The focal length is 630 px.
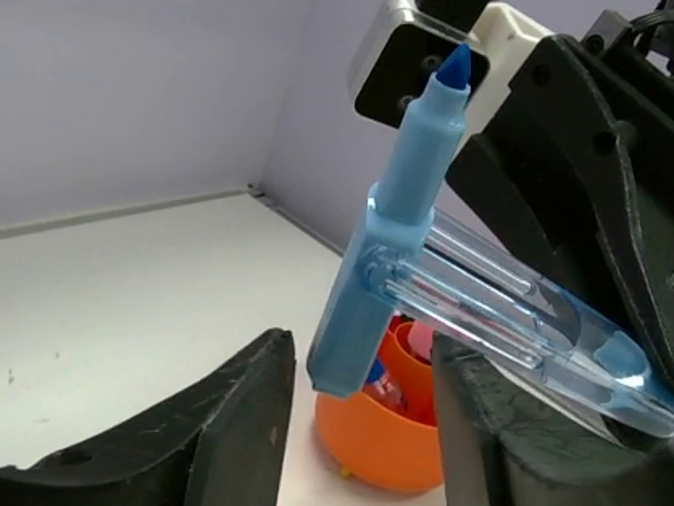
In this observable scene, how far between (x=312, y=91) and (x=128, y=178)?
0.29 meters

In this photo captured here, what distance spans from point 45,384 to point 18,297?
0.399ft

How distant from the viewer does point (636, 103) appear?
184 mm

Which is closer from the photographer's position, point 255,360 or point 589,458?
point 589,458

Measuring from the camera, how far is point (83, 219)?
75.7 cm

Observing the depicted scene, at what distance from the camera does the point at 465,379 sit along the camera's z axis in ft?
0.34

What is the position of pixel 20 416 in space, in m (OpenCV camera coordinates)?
(-0.238, 0.124, 0.488)

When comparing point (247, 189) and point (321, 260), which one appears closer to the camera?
point (321, 260)

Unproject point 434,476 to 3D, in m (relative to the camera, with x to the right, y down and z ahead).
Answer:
(0.080, 0.183, 0.507)

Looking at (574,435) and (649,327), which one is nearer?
(574,435)

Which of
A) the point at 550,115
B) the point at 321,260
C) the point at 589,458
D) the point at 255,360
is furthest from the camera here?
the point at 321,260

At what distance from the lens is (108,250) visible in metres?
0.72

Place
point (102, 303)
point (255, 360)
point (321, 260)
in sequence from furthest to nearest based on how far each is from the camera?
1. point (321, 260)
2. point (102, 303)
3. point (255, 360)

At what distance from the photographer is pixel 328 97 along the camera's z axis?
91.2cm

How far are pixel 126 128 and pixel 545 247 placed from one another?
0.69 m

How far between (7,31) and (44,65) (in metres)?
0.05

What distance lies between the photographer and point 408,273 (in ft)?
0.37

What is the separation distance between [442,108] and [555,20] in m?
0.68

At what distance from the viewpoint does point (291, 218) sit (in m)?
0.95

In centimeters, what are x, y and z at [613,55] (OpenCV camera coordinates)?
(8.9, -6.4, 19.8)

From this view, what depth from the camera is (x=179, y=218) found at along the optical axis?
0.83 meters

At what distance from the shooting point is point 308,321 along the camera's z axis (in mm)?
714

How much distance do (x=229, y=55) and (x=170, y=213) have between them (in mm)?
219
